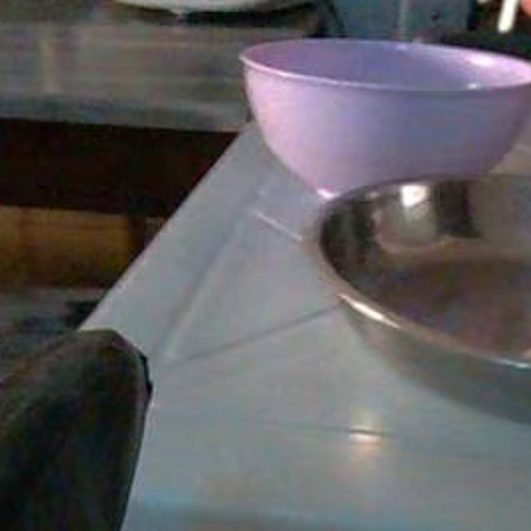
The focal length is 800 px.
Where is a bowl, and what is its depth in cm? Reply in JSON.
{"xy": [354, 115], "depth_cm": 32.8}
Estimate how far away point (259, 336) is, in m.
0.25
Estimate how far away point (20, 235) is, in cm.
118.0
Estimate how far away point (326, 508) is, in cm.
17.7
